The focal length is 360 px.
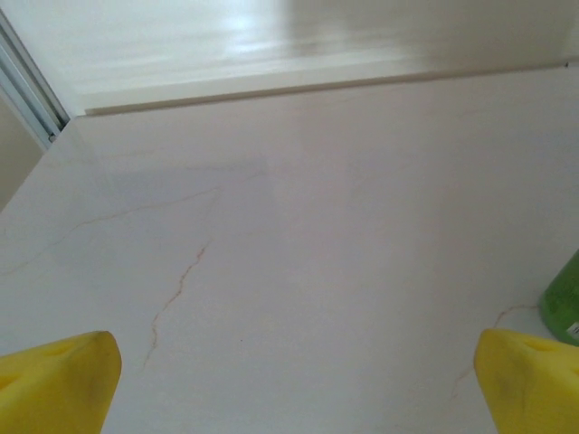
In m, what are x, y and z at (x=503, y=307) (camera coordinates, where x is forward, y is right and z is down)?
(0.219, 0.133, 0.057)

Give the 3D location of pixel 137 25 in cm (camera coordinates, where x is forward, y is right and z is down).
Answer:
(41.0, -17.8, -22.2)

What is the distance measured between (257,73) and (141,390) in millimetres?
377

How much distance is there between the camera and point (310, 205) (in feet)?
0.976

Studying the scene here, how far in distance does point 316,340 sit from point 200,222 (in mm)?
140

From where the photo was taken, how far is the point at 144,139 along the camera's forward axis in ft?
1.302

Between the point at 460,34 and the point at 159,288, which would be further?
the point at 460,34

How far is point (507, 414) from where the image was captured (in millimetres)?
81

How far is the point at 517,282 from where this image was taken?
229 mm

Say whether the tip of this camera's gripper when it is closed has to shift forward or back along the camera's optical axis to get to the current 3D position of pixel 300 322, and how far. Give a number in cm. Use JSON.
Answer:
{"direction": "forward", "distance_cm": 13.4}

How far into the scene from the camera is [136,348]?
8.95 inches

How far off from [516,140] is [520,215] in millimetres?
99

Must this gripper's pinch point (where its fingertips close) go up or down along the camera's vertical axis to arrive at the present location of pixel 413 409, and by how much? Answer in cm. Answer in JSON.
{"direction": "down", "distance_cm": 6.7}

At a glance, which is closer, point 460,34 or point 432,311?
point 432,311

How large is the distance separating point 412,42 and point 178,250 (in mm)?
364

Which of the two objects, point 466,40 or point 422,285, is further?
point 466,40

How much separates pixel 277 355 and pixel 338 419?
0.049 metres

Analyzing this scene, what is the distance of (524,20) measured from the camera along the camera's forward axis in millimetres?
410

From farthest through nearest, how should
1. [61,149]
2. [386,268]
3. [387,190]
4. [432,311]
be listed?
[61,149]
[387,190]
[386,268]
[432,311]

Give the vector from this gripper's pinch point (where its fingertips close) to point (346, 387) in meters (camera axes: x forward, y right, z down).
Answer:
(0.104, 0.030, 0.061)

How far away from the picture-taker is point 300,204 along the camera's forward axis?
0.300 meters

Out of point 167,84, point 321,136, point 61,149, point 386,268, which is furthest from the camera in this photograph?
point 167,84

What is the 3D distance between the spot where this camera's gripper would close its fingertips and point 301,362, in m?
0.128

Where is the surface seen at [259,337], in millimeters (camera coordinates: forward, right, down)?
(223, -19, 76)

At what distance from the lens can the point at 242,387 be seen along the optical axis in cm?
20.4

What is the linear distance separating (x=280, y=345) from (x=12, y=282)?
222 millimetres

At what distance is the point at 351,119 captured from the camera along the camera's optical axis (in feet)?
1.241
